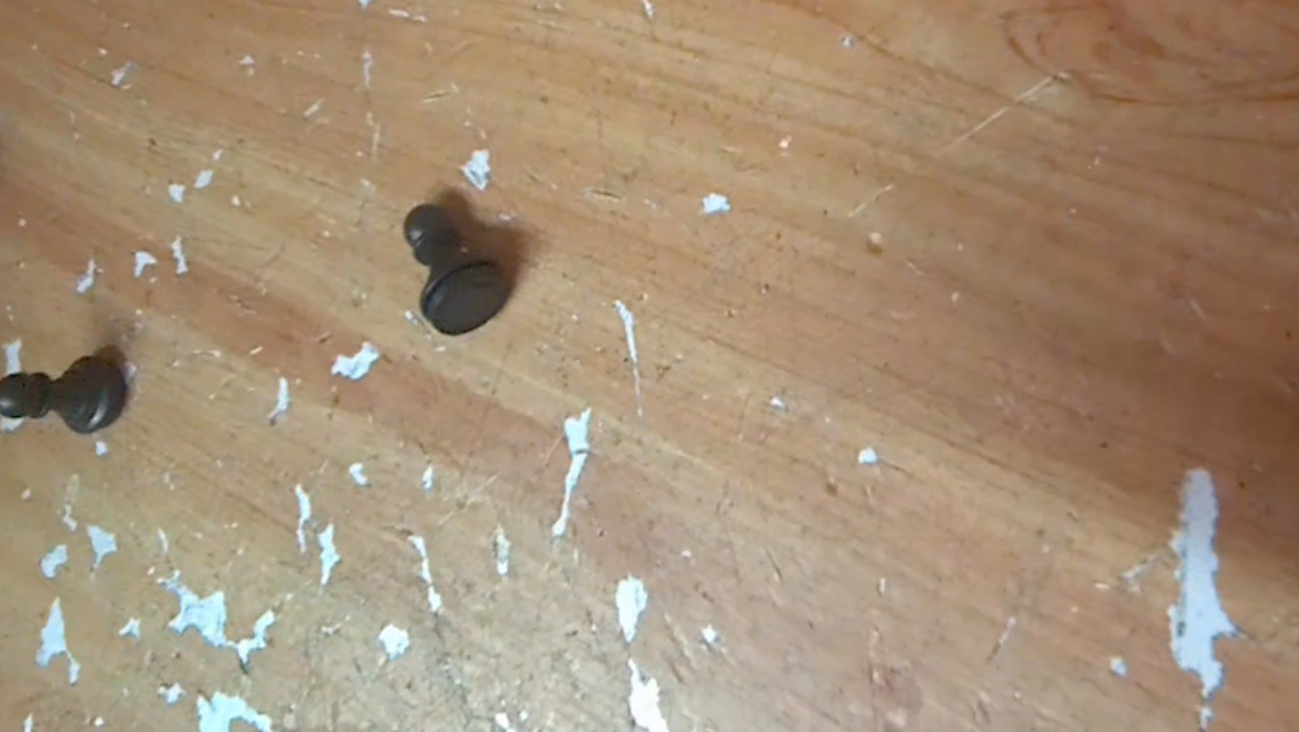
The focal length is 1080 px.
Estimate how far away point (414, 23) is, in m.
0.219
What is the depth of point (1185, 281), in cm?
15.8
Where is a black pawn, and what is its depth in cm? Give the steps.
Location: (462, 299)
Edges: (405, 232), (489, 320)
Size in pixels = √((489 − 405)² + (320 − 232)²) = 122 px
True size ≈ 2.3 cm
Distance = focal length × true size / size in pixels = 1080 × 2.3 / 122 = 20.4 cm
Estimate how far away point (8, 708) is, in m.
0.246
